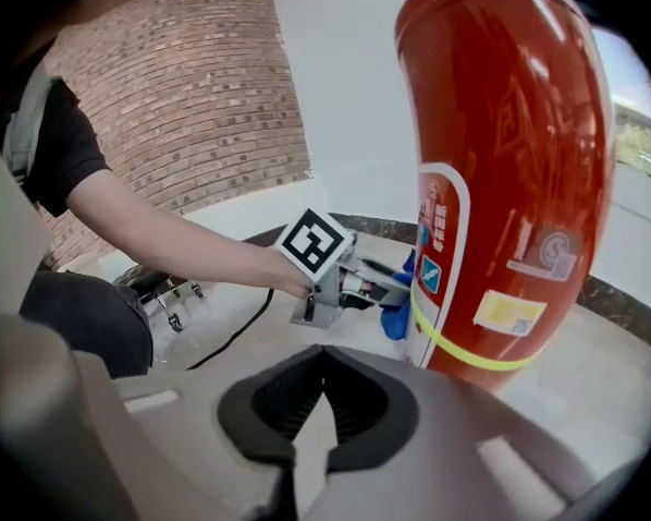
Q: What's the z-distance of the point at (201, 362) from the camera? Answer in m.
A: I'd estimate 0.316 m.
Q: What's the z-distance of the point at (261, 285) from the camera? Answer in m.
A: I'd estimate 0.225 m.
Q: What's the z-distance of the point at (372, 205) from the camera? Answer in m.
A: I'd estimate 0.755 m.
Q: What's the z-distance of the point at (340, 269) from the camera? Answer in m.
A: I'd estimate 0.184 m.
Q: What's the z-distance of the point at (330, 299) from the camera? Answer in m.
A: I'd estimate 0.184 m.
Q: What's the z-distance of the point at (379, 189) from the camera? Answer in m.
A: I'd estimate 0.687 m.
